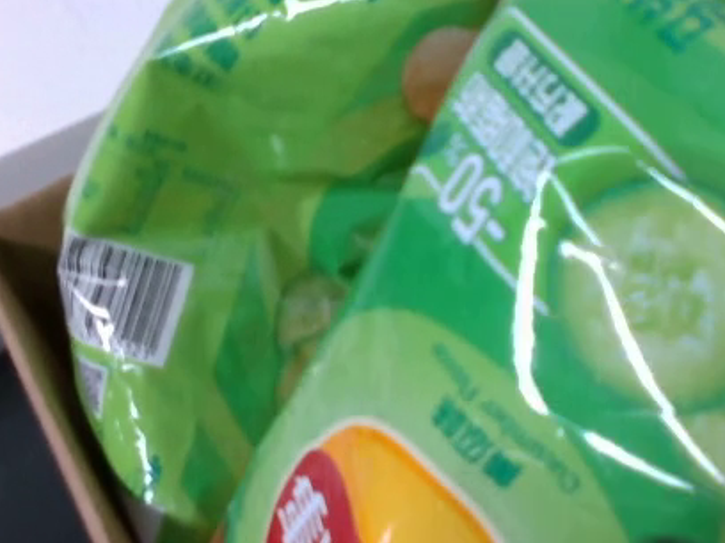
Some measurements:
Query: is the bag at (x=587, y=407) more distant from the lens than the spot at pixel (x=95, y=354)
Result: no
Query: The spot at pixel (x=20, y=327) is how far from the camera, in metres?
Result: approx. 0.333 meters
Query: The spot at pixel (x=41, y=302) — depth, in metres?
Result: approx. 0.372 meters
